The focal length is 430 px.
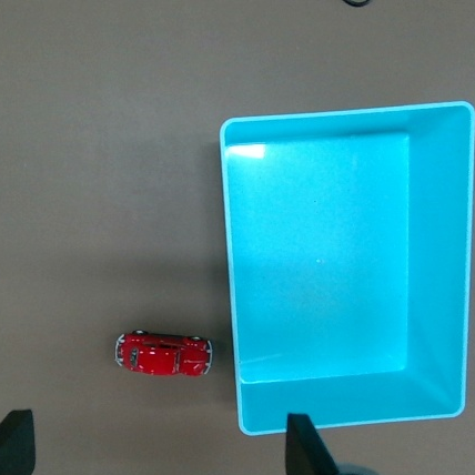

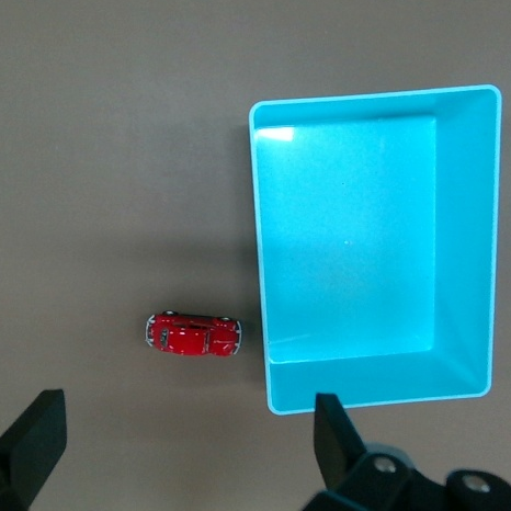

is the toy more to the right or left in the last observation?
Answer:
Left
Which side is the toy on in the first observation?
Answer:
Left
